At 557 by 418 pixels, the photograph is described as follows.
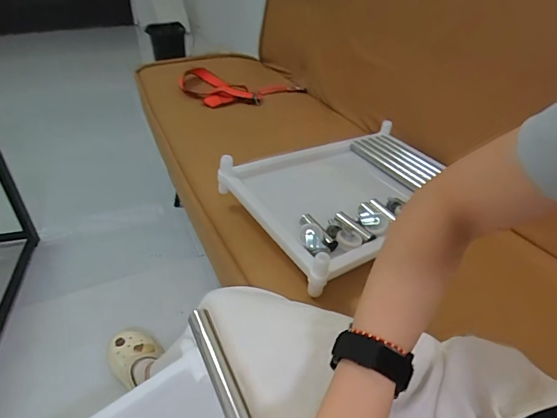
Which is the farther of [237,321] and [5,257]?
[5,257]

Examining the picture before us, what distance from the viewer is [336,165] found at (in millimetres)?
845

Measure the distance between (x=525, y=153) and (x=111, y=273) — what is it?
1067 millimetres

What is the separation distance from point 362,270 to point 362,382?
0.31 m

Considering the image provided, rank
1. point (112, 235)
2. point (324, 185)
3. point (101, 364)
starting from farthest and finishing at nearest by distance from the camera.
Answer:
point (112, 235), point (101, 364), point (324, 185)

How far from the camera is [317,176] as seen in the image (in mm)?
810

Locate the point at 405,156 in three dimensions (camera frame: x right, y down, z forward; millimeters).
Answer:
(283, -118, 895)

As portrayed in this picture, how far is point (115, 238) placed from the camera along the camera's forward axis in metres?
1.27

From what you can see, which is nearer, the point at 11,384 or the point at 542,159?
the point at 542,159

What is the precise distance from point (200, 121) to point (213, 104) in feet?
0.35

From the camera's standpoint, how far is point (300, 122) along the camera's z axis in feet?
4.23

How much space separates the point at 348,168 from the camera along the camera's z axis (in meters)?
0.84

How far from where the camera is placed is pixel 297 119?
128.4 centimetres

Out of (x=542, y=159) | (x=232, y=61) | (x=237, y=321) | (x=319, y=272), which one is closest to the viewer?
(x=542, y=159)

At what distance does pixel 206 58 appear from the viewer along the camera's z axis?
1433 millimetres

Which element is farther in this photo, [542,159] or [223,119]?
[223,119]

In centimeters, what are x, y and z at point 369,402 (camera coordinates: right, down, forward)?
(6.6, 14.1, 29.1)

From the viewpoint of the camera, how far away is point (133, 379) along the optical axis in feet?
2.62

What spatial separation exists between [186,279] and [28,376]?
41.7cm

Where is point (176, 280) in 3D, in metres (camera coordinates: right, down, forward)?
(-0.285, 0.200, 1.118)

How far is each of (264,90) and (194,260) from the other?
57.7cm

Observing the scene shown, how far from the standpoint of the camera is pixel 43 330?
0.92 metres

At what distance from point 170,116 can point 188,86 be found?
25.8cm
